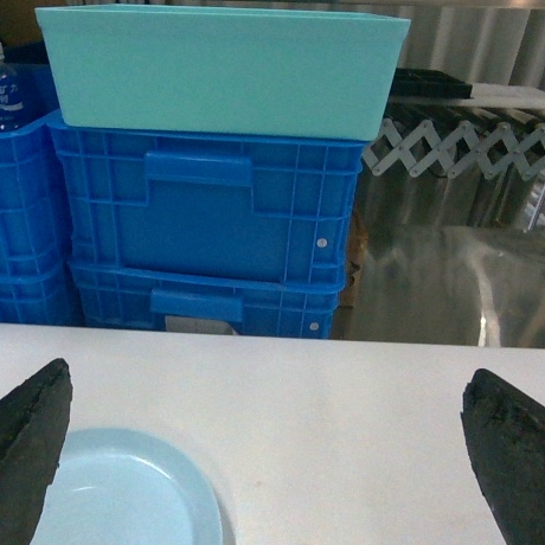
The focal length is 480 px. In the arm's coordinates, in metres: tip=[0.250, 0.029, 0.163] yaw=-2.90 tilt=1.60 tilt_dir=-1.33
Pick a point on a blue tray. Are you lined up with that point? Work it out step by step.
Blue tray: at (128, 498)
Spot straight below the gripper: below the image
Error right in the image: about -0.077 m
Error up in the image: about 0.147 m
Image right, in the arm's axes = (cos(yaw), sin(yaw)) = (cos(-2.90), sin(-2.90)) = (-0.971, -0.239)
Image up, in the arm's axes = (-sin(yaw), cos(yaw)) = (0.239, -0.971)
Move = error right * image right + error up * image up = -0.077 * (-0.971, -0.239) + 0.147 * (0.239, -0.971) = (0.110, -0.124) m
New position = tip + move = (0.250, 0.029) + (0.110, -0.124) = (0.360, -0.095) m
Length of the move = sqrt(0.110^2 + (-0.124)^2) = 0.166 m
Lined up (within 0.02 m)? 0.166 >= 0.02, so no
